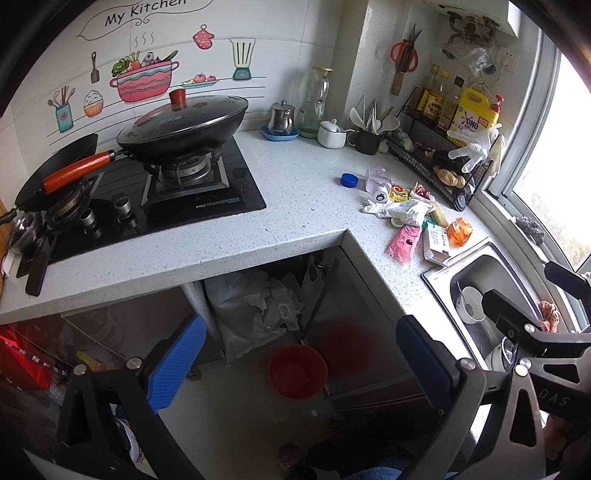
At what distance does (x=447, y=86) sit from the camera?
48.7 cm

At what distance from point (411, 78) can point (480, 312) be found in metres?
0.838

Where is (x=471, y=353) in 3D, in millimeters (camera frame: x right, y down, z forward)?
(306, 188, 278)

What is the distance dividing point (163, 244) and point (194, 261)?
77 mm

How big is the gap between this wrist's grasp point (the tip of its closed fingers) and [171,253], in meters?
0.308

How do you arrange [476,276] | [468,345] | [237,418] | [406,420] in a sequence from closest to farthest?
[468,345] → [406,420] → [476,276] → [237,418]

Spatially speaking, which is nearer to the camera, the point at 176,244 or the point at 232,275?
the point at 176,244

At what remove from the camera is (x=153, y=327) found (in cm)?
89.7

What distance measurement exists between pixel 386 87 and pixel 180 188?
0.739 metres

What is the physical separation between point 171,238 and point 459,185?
2.507 feet

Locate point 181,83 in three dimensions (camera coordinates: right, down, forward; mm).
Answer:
(-371, -519, 499)

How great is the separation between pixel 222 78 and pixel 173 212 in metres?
0.498

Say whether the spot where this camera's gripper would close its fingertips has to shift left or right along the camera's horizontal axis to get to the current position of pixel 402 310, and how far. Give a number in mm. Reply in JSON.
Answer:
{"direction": "right", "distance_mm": 173}

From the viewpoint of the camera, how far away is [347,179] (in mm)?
541

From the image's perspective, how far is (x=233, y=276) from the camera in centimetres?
64.2

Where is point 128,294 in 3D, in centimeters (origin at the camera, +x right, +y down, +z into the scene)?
(-30.8, 8.5, 31.8)

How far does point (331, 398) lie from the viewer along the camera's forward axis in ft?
2.635

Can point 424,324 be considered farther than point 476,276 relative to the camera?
No

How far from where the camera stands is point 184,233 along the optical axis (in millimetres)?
377

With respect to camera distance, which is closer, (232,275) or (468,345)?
(468,345)

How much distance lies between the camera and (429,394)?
0.066 metres

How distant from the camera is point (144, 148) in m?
0.306

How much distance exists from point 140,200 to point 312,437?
107.2 cm

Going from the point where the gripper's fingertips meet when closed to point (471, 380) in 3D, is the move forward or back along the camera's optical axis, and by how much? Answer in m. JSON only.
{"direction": "back", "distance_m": 0.079}

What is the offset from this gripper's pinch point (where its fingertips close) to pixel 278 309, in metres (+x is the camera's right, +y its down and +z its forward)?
(-0.079, 0.205, 0.725)

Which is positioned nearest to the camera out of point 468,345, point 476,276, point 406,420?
point 468,345

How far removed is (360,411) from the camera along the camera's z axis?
598mm
